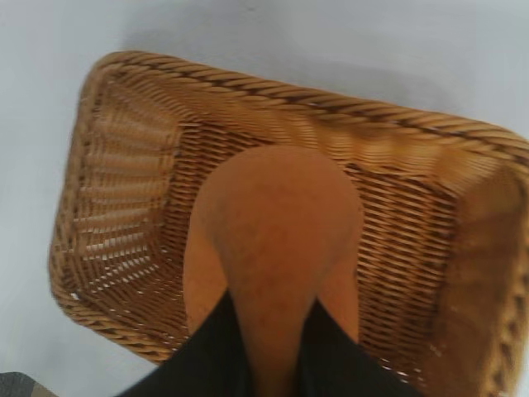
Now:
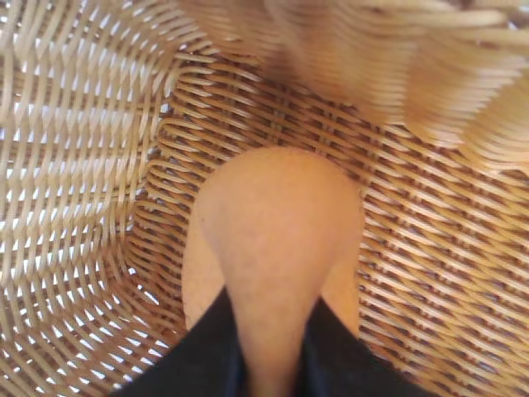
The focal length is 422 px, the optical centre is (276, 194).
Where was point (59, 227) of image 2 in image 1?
[123, 222]
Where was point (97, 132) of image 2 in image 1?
[141, 168]
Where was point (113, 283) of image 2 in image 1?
[154, 257]
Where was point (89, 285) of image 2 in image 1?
[140, 258]
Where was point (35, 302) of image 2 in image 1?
[112, 264]
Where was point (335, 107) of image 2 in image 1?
[264, 140]
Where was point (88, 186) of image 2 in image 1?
[137, 198]
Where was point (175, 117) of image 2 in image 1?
[182, 157]
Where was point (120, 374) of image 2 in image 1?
[160, 298]
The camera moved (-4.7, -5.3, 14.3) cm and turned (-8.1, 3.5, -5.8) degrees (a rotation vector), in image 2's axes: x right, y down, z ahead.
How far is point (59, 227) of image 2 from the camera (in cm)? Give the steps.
Same point in image 1: (123, 222)
Lens distortion: small
With the camera's turn undone = (123, 222) rotated by (8.1, -3.5, 5.8) degrees = (94, 145)
Parallax in y = 145 − 227 = -82 px
Pixels from centre = 145 − 194 = -49 px
Depth = (focal length × move down − pixels from centre × move ahead) / parallax = (422 × (-5.3) − (-49) × 14.3) / (-82) = (-2236.6 − (-700.7)) / (-82) = -1535.9 / (-82) = 18.7 cm
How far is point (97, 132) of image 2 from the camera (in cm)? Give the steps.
Same point in image 1: (141, 168)
Lens distortion: small
With the camera's turn undone = (141, 168) rotated by (8.1, -3.5, 5.8) degrees = (115, 90)
Parallax in y = 90 − 132 = -42 px
Pixels from centre = 90 − 194 = -104 px
Depth = (focal length × move down − pixels from centre × move ahead) / parallax = (422 × (-5.3) − (-104) × 14.3) / (-42) = (-2236.6 − (-1487.2)) / (-42) = -749.4 / (-42) = 17.8 cm
